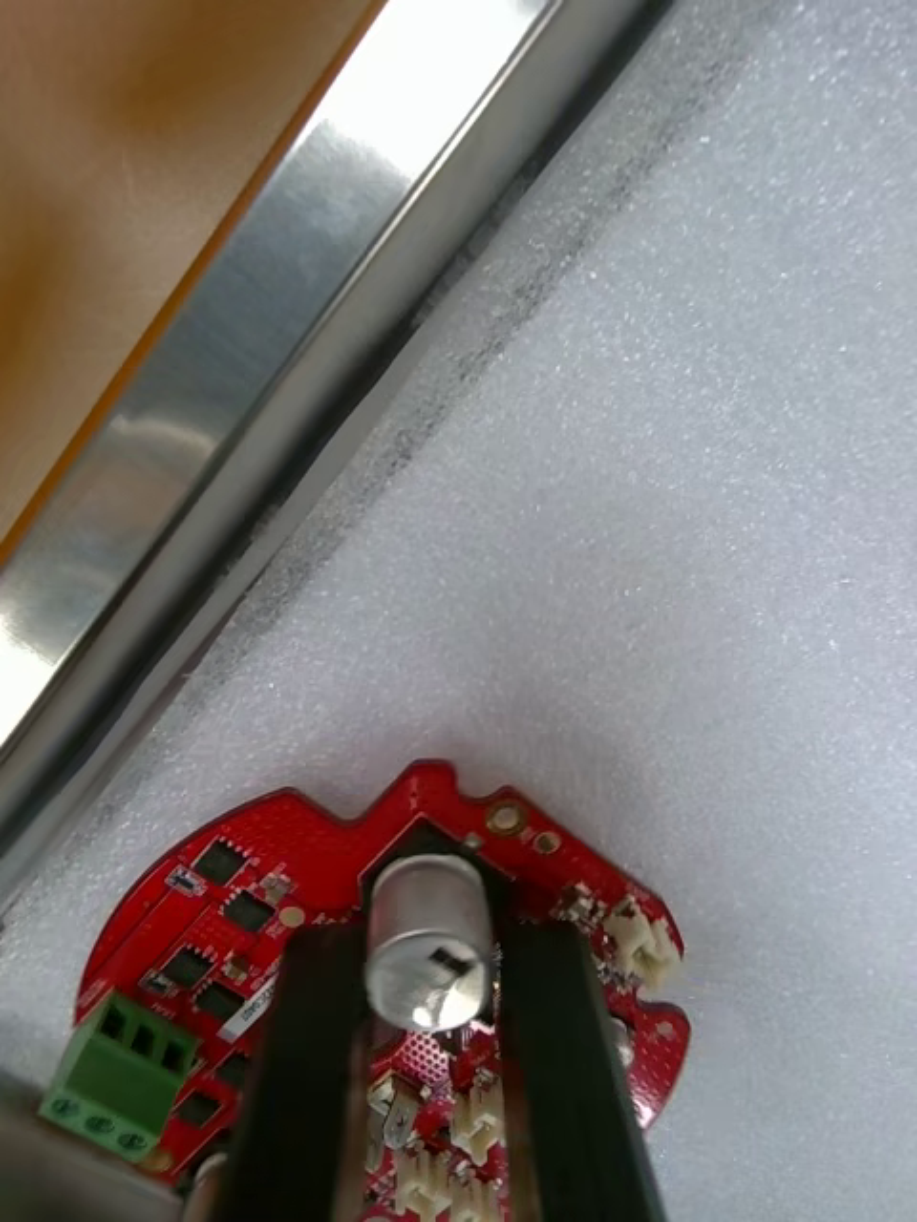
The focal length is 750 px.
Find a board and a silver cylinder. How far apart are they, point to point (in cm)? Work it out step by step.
Board: pixel (220, 900), depth ≈ 10.8 cm
Silver cylinder: pixel (426, 940), depth ≈ 8.9 cm
Difference in the image plane ≈ 3.0 cm
Depth difference = 10.8 - 8.9 = 1.9 cm
Straight-line distance = sqrt(difference in the image plane^2 + depth difference^2) = sqrt(3.0^2 + 1.9^2) = 3.6 cm
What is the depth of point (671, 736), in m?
0.11
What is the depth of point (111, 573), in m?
0.08
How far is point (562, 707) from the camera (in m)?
0.11
